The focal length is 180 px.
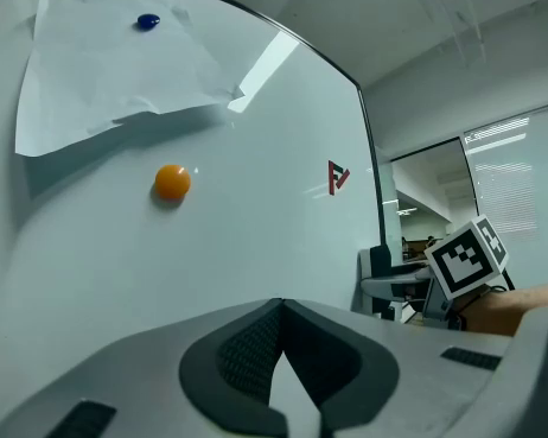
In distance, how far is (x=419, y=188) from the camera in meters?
2.976

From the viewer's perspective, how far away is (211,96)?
0.514 ft

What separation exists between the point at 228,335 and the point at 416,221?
4821 millimetres

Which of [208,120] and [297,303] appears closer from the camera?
[297,303]

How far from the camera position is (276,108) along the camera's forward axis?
22.4 centimetres

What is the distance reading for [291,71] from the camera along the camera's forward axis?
9.98 inches

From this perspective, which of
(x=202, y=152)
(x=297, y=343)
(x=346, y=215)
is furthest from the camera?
(x=346, y=215)

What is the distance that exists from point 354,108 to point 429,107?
241.8 centimetres

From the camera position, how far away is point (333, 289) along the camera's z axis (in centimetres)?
23.7

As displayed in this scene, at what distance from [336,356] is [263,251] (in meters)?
0.132

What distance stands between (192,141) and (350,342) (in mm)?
194

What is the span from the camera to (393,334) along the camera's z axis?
0.060m

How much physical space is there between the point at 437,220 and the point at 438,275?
543.9 centimetres

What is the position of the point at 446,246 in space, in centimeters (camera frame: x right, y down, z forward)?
(19.1, 3.2, 15.0)

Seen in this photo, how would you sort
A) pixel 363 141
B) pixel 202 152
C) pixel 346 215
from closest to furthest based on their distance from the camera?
pixel 202 152 → pixel 346 215 → pixel 363 141

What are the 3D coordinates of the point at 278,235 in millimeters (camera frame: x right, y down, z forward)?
(5, 19, 200)

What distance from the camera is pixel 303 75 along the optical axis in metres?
0.269

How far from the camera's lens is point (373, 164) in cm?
35.6

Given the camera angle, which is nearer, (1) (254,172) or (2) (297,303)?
(2) (297,303)

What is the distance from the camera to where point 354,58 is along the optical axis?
1694 millimetres

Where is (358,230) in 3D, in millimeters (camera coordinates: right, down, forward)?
(145, 21, 287)

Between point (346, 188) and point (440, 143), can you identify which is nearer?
point (346, 188)

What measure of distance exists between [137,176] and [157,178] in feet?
0.065
